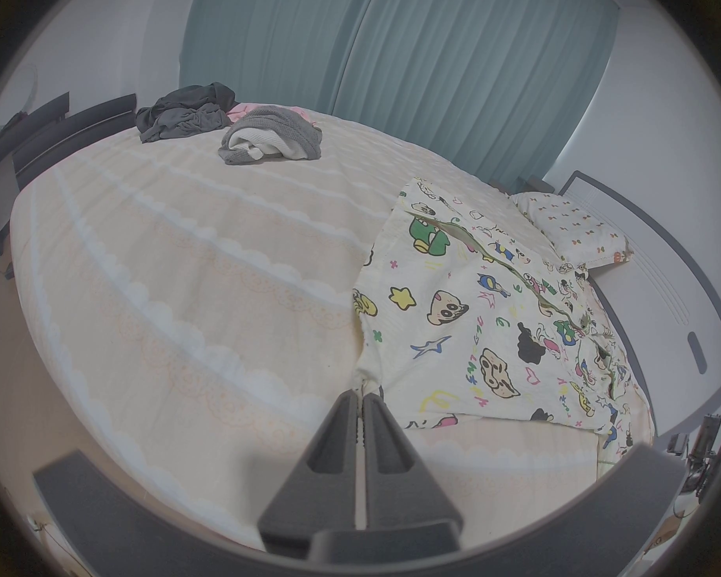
Could you figure out which of pixel (292, 158) and pixel (196, 370) is farther away?
(a) pixel (196, 370)
(b) pixel (292, 158)
Answer:
b
For my depth test, please say which of pixel (184, 312) and pixel (314, 137) is the farther object.
(a) pixel (184, 312)
(b) pixel (314, 137)
Answer:
b
depth of pixel (494, 299)
(a) 13.4 centimeters
(b) 20.1 centimeters
Answer:
b
What's the range from the camera to pixel (197, 239)?
(a) 14.1 centimeters
(b) 7.8 centimeters
Answer:
a
